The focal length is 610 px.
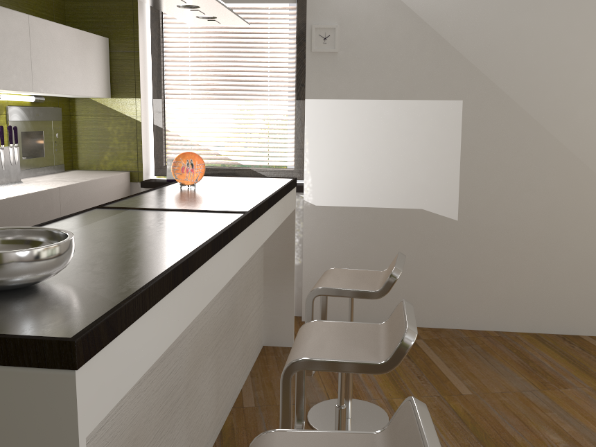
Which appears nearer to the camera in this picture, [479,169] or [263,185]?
[263,185]

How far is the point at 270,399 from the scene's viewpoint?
3346 millimetres

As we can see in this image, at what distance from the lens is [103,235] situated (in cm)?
199

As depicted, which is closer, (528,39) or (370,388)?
(370,388)

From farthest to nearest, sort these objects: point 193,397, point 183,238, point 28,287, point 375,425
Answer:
point 375,425, point 193,397, point 183,238, point 28,287

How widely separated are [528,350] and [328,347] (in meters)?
2.49

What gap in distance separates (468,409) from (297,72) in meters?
2.67

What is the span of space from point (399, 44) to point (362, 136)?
0.67 metres

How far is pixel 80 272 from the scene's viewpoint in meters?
1.54

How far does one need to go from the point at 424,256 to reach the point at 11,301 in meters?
3.49

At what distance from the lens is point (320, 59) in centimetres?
430

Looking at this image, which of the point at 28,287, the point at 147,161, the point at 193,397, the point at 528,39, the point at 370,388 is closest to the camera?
the point at 28,287

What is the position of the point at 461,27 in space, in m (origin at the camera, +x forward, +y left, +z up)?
(4.14, -1.11, 1.33)

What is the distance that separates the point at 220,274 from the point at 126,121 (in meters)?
2.94

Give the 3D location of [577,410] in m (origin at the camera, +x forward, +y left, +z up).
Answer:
(3.24, -1.49, -1.00)

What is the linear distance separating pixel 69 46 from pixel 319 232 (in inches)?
82.3

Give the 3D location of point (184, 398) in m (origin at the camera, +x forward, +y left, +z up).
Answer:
(2.41, 0.44, -0.68)

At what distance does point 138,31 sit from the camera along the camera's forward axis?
14.9 feet

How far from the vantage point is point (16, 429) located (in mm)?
1106

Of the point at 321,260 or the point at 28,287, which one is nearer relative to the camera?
the point at 28,287

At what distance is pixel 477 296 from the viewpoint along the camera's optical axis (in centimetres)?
443

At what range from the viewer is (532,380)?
3.62 meters

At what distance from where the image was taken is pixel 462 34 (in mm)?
4150
